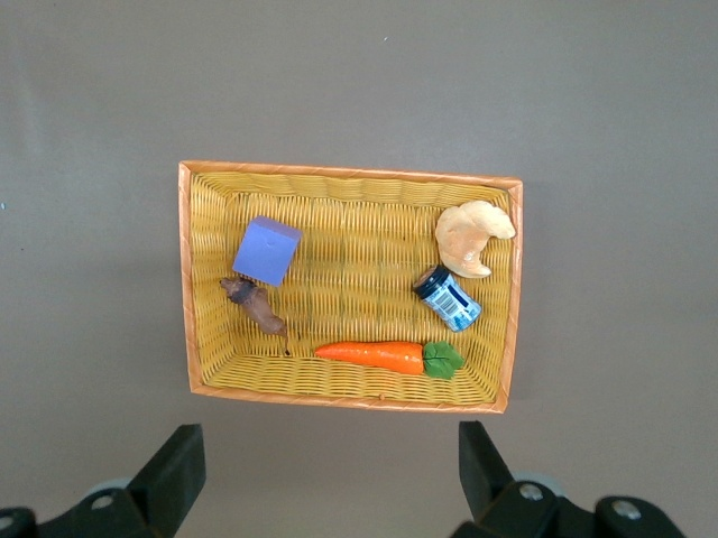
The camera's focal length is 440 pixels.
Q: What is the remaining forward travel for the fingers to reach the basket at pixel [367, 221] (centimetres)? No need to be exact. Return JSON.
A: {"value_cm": 40}
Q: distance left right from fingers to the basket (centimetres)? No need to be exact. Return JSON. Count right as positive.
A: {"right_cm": 2}
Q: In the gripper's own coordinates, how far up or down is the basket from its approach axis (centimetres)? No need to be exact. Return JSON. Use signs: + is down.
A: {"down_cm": -8}
